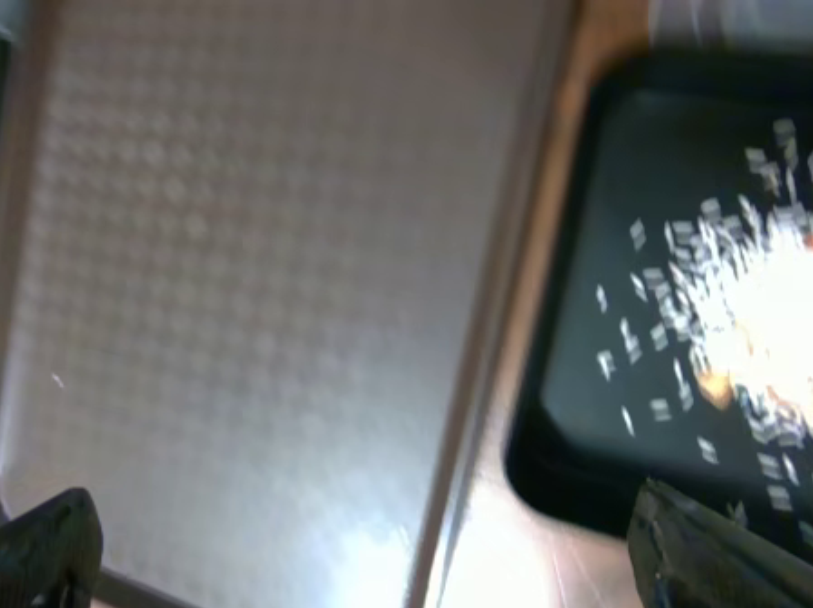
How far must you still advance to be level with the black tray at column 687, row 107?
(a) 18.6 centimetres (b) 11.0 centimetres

a

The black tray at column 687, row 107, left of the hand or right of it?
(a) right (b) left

a

